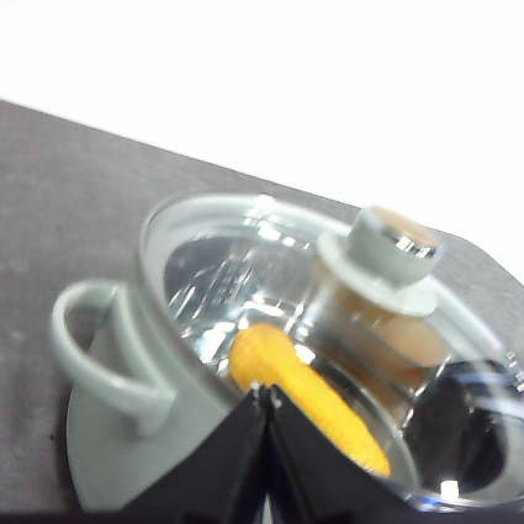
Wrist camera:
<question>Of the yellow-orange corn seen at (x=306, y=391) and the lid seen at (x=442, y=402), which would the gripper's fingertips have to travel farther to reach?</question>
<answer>lid</answer>
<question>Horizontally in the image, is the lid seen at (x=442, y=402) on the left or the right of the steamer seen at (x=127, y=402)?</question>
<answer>right</answer>
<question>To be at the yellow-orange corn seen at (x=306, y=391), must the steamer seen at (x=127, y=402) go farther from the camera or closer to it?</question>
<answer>farther</answer>
